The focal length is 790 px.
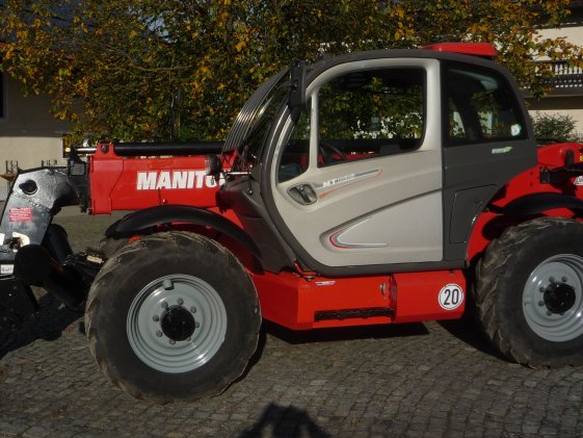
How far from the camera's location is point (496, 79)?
6.14 meters

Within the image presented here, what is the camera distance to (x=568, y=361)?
19.6 ft

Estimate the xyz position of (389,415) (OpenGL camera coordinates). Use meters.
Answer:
(0.62, -1.25, -5.07)

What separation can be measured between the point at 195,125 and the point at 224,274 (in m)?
5.06

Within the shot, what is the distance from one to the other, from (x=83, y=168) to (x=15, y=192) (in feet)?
1.76

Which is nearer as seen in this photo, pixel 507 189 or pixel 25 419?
pixel 25 419

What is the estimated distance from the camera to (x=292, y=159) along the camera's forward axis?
551 cm

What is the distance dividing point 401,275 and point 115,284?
2058 mm

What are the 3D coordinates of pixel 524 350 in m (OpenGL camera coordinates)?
(1.71, -0.96, -5.88)

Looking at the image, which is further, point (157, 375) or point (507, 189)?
point (507, 189)

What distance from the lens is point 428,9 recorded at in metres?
9.99

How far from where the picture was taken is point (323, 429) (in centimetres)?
484

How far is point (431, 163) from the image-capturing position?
5670 mm

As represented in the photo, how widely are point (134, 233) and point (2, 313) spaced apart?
108 centimetres

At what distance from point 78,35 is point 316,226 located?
574cm

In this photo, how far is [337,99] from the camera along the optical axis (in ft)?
19.0

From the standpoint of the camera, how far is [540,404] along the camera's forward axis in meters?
5.26

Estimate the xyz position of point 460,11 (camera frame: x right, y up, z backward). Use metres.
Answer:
(2.09, 2.56, -9.91)

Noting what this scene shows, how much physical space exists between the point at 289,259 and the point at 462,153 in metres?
1.47

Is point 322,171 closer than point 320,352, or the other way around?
point 322,171

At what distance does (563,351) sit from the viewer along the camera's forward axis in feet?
19.5
